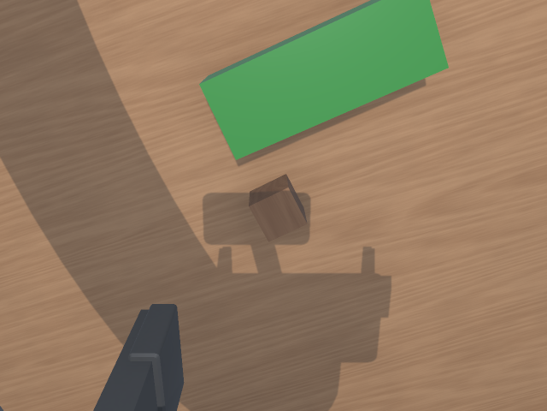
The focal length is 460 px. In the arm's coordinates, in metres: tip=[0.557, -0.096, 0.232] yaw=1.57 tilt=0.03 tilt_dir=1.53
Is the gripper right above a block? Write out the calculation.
Block: pixel (324, 72)
Going straight down, the gripper lands at: (296, 119)
Offset right in the image ≈ 0.014 m
Offset up in the image ≈ 0.040 m
Image right, in the arm's axes = (cos(yaw), sin(yaw)) = (cos(1.57), sin(1.57)) = (0.001, 1.000)
Image up, in the arm's axes = (-sin(yaw), cos(yaw)) = (-1.000, 0.001)
Move = offset right · image right + offset up · image up = 0.014 · (0.001, 1.000) + 0.040 · (-1.000, 0.001) = (-0.040, 0.014) m
Goal = tip + move = (0.557, -0.096) + (-0.040, 0.014) = (0.517, -0.082) m
Length of the move = √((-0.040)² + 0.014²) = 0.042 m
Lined up (within 0.02 m)? 0.042 ≥ 0.02, so no
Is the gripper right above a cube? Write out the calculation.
Cube: pixel (277, 208)
Going straight down, the gripper lands at: (296, 119)
Offset right in the image ≈ -0.015 m
Offset up in the image ≈ -0.061 m
Image right, in the arm's axes = (cos(yaw), sin(yaw)) = (cos(1.57), sin(1.57)) = (0.001, 1.000)
Image up, in the arm's axes = (-sin(yaw), cos(yaw)) = (-1.000, 0.001)
Move = offset right · image right + offset up · image up = -0.015 · (0.001, 1.000) + (-0.061) · (-1.000, 0.001) = (0.061, -0.015) m
Goal = tip + move = (0.557, -0.096) + (0.061, -0.015) = (0.618, -0.111) m
Length of the move = √(0.061² + (-0.015)²) = 0.063 m
Lined up (within 0.02 m)? 0.063 ≥ 0.02, so no
